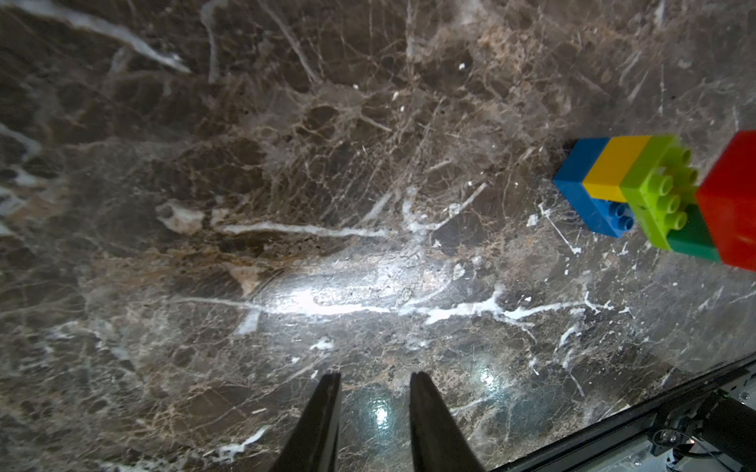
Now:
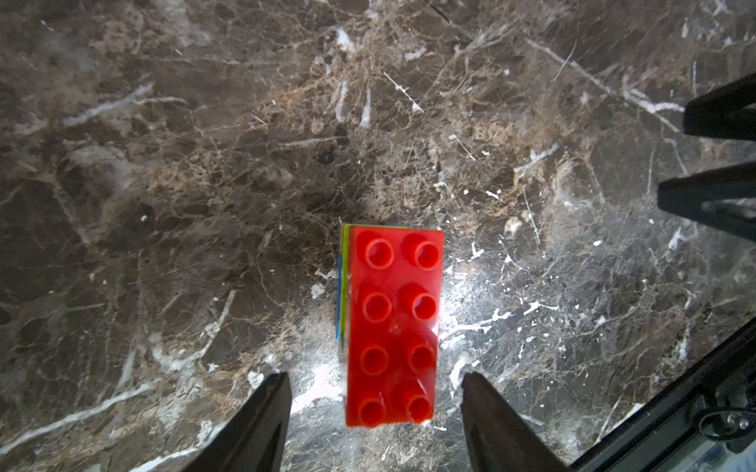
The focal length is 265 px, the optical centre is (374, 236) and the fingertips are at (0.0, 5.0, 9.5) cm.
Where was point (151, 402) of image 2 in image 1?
[379, 250]
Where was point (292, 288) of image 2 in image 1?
[520, 208]
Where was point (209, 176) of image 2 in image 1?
[524, 63]
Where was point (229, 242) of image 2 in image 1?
[504, 137]
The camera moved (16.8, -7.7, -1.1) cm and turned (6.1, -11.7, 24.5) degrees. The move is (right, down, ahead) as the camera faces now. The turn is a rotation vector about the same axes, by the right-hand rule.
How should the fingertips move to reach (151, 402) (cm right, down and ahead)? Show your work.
Same point in image 1: (379, 250)
Lens distortion: small
Without the rotation = (379, 250) rotated by (-6.1, 11.7, -24.5) degrees = (445, 263)
Shift in x = 445 − 151 = 294 px
Pixels from centre = 445 − 374 = 71 px
Depth = (focal length × move right − pixels from centre × move ahead) ÷ shift = (265 × 16.8 − 71 × (-1.1)) ÷ 294 = (4452 − (-78.1)) ÷ 294 = 4530.1 ÷ 294 = 15.4 cm
Right of the camera ≈ -13.0 cm
Down from the camera ≈ 9.1 cm
From the fingertips = (right, down, depth) − fingertips = (-13.0, 9.1, 15.4) − (0.0, 5.0, 9.5) = (-13.0, 4.1, 5.9) cm
Between the fingers? no
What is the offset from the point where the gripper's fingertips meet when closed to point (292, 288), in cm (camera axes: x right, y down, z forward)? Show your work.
Same point in image 1: (520, 208)
Lens distortion: small
Without the rotation = (520, 208) rotated by (-6.1, 11.7, -24.5) degrees = (572, 156)
Shift in x = 572 − 292 = 280 px
Pixels from centre = 572 − 374 = 198 px
Depth = (focal length × move right − pixels from centre × move ahead) ÷ shift = (265 × 16.8 − 198 × (-1.1)) ÷ 280 = (4452 − (-217.8)) ÷ 280 = 4669.8 ÷ 280 = 16.7 cm
Right of the camera ≈ -5.1 cm
Down from the camera ≈ 3.1 cm
From the fingertips = (right, down, depth) − fingertips = (-5.1, 3.1, 16.7) − (0.0, 5.0, 9.5) = (-5.1, -1.9, 7.2) cm
Between the fingers? no
